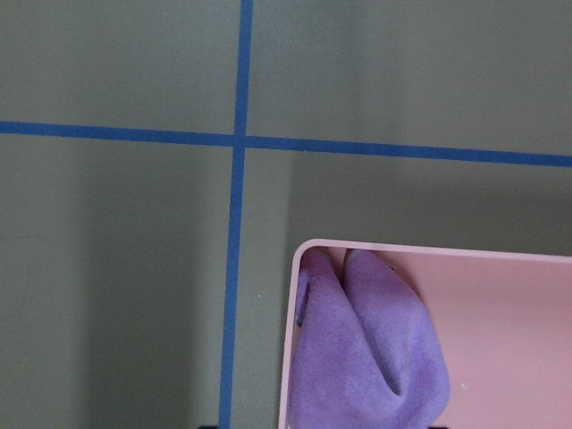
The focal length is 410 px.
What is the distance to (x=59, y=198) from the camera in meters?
0.344

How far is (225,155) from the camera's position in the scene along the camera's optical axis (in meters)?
0.349

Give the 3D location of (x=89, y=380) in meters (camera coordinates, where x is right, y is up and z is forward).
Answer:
(-0.167, -0.141, 0.348)

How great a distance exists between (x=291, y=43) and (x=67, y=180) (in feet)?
0.723

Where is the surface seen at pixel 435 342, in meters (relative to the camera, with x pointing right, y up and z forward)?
(0.113, -0.098, 0.313)

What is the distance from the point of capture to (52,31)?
341 millimetres

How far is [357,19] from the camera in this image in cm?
35.0

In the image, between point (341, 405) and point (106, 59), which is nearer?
point (341, 405)

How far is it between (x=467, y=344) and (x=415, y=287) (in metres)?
0.068

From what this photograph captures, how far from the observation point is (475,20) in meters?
0.354

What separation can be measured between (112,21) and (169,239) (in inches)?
7.36

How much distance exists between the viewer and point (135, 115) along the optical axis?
13.59 inches

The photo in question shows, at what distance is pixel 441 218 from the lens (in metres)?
0.356

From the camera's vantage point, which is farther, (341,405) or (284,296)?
(284,296)

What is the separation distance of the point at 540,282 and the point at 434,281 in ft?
0.303

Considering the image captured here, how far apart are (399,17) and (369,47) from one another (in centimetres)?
3.6

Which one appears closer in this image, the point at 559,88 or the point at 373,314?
the point at 373,314

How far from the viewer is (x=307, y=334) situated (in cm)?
30.5

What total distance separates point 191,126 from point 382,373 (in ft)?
0.799

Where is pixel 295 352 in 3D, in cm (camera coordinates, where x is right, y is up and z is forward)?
(0.6, -10.5, 31.0)

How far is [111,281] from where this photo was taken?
1.139ft
